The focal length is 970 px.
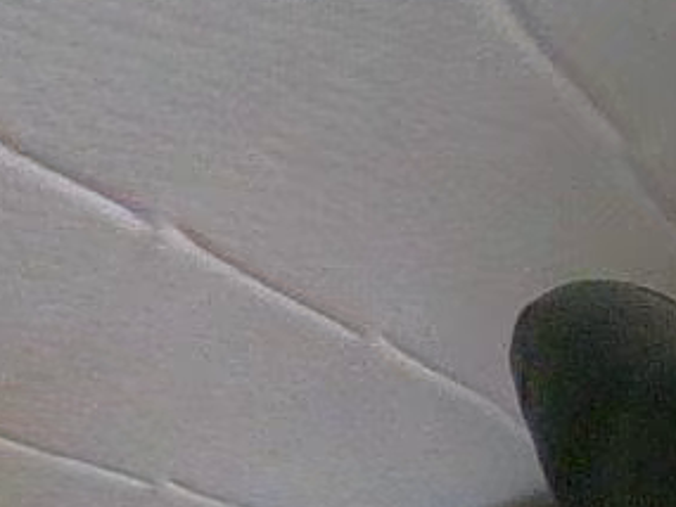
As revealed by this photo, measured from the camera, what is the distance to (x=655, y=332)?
0.295 feet

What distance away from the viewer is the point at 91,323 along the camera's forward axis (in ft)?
0.992

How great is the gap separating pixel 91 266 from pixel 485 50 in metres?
0.125

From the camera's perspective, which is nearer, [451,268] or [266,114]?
[266,114]

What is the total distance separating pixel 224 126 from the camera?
0.834 feet

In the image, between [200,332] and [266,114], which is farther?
[200,332]

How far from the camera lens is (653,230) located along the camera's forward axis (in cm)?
35.7

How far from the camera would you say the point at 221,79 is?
0.791 feet

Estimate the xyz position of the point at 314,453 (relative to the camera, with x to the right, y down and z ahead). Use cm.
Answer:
(-1.1, 8.6, 41.9)

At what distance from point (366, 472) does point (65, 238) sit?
22.8cm

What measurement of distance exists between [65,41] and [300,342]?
160 mm

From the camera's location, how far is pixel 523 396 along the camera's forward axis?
0.357 feet

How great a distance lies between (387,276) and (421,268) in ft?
0.037

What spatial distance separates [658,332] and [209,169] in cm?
18.8

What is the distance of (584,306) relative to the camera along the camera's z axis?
0.098m

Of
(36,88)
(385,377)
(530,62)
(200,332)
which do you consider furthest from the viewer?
(385,377)

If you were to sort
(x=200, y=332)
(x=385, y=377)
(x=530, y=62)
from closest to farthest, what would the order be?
(x=530, y=62), (x=200, y=332), (x=385, y=377)

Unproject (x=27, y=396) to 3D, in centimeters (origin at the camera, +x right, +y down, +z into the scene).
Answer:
(-10.7, 5.0, 32.3)

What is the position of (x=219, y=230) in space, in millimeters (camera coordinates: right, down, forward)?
(-35, -7, 286)

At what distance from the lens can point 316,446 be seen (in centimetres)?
41.6

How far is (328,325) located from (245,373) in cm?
3.6

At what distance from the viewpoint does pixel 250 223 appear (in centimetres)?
28.8
